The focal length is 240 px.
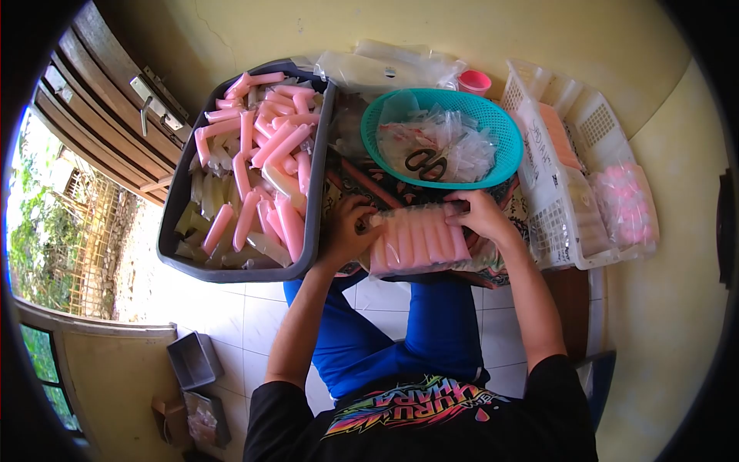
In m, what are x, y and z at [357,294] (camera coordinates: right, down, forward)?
(-0.076, 0.314, 1.102)

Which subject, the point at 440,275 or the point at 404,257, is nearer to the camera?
the point at 404,257

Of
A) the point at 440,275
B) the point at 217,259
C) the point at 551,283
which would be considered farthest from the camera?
the point at 551,283

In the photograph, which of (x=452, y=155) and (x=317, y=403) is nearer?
(x=452, y=155)

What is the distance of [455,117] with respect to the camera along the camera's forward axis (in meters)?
0.47

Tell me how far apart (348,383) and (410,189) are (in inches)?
17.98

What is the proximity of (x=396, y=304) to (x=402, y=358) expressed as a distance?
0.59 meters

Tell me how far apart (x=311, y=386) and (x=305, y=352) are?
3.270ft

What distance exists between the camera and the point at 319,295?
1.264 feet

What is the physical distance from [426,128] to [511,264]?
0.32 meters

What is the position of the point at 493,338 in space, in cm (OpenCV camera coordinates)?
(60.9, 56.0, 100.6)

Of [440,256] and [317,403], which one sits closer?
[440,256]

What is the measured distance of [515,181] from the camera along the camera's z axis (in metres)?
0.47

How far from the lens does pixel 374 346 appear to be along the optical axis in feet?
1.85

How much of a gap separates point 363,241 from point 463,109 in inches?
14.48

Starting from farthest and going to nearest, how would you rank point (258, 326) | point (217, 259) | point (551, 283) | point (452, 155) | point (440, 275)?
point (258, 326)
point (551, 283)
point (440, 275)
point (452, 155)
point (217, 259)

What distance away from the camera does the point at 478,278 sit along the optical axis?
1.616 feet

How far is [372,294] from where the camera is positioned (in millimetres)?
1095

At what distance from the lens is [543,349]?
0.936 ft

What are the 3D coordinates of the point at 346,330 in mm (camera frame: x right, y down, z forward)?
(-69, 257, 558)

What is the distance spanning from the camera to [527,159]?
40.8cm

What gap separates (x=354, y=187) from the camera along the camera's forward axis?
0.49 metres

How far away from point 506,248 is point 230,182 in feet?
1.76
